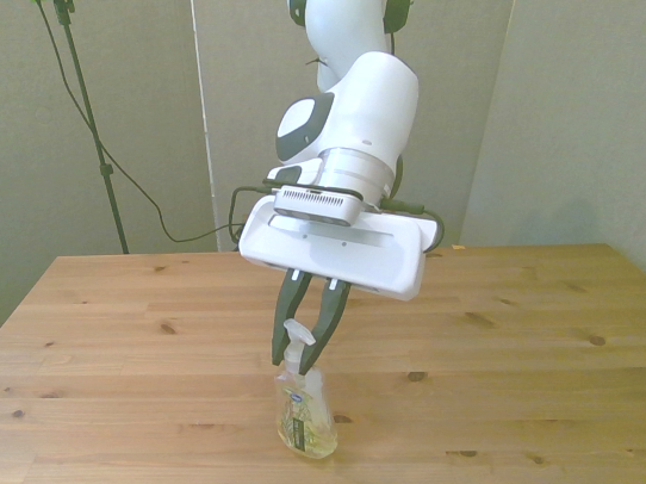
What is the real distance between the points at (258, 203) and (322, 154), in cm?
8.8
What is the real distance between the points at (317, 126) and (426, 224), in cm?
16.3
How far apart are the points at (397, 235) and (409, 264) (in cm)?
3.2
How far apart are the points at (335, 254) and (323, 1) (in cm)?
38.4
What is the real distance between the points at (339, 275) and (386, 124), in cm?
16.1
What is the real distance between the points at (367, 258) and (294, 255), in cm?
7.8
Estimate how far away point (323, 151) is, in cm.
49.0
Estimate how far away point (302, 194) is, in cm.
49.9
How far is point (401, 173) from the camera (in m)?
0.602
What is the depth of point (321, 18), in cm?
63.7
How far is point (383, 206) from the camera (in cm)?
47.6
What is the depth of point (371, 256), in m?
0.452
